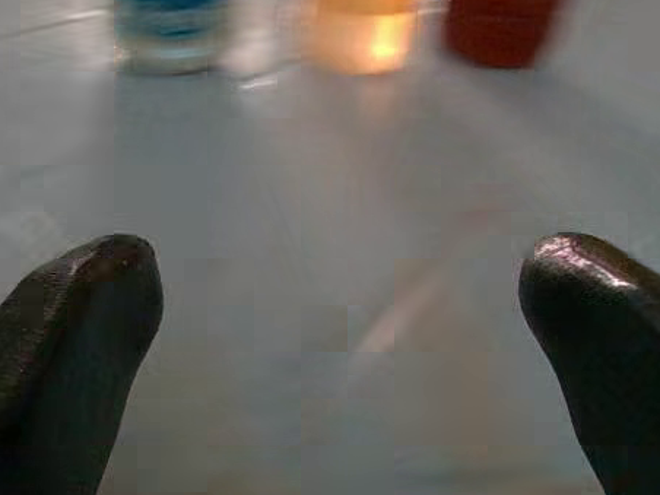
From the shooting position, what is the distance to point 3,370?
6.2 cm

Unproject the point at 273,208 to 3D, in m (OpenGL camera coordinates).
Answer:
(-0.020, 0.014, -0.215)

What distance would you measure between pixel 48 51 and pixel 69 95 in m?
0.049

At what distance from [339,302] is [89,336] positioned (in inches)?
4.23

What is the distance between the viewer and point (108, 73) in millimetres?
285

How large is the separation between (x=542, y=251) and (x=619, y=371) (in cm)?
2.6

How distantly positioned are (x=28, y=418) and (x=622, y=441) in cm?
7.1

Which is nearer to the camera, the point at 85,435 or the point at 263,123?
the point at 85,435

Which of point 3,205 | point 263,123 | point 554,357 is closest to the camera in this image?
point 554,357

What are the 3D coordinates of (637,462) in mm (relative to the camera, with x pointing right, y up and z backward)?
(38, -26, -75)

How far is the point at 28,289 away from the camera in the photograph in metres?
0.073

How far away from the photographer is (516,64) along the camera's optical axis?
35.7cm

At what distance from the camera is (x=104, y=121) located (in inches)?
9.94

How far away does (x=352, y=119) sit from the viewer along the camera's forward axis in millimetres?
286

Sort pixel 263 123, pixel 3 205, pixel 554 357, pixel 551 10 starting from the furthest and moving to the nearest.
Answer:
pixel 551 10 → pixel 263 123 → pixel 3 205 → pixel 554 357

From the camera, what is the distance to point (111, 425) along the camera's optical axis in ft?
0.277

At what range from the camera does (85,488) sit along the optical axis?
7.6 cm

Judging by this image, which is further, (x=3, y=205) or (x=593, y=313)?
(x=3, y=205)

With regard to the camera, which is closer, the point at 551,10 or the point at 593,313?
the point at 593,313

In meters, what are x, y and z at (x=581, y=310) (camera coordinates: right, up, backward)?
(0.037, -0.009, -0.089)

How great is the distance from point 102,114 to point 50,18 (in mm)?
115

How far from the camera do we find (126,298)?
8.7cm

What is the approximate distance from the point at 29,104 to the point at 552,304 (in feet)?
0.792
